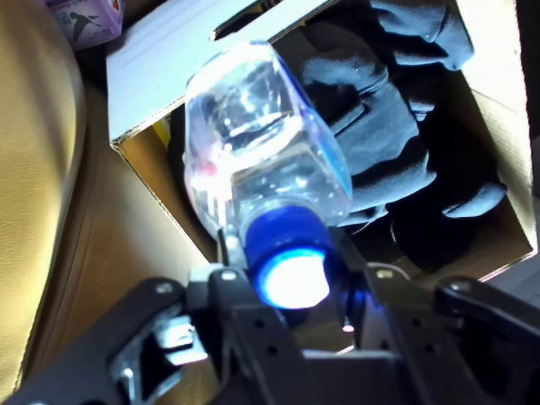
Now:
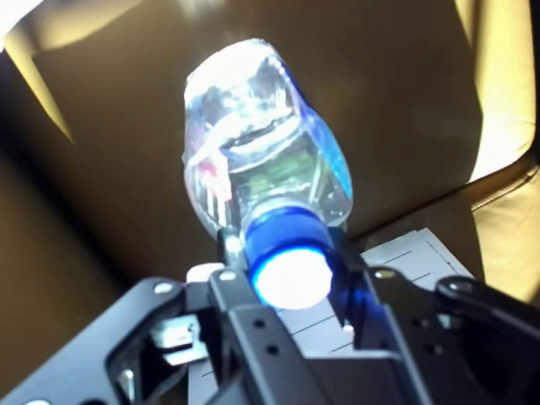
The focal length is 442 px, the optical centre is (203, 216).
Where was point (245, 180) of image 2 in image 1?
moved
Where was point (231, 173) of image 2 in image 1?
moved
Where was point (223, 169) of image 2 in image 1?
moved
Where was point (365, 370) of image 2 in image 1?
on the gripper
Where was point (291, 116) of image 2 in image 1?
moved
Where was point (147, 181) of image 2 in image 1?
out of view
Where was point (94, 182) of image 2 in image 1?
out of view
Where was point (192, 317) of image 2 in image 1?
moved
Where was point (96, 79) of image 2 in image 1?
out of view
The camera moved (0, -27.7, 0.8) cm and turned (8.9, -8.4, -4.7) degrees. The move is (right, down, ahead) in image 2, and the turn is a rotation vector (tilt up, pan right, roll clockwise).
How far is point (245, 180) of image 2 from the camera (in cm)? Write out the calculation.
Same point in image 1: it moved, so can't triangulate
Estimated depth ≈ 17.3 cm
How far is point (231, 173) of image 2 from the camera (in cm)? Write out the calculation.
Same point in image 1: it moved, so can't triangulate
Estimated depth ≈ 17.6 cm
